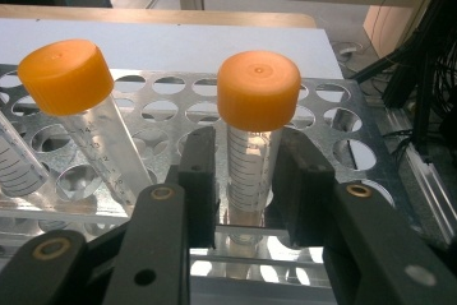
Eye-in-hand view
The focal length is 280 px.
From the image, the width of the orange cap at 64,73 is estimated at 0.8 inches.
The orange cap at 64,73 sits 2.6 inches from the camera.
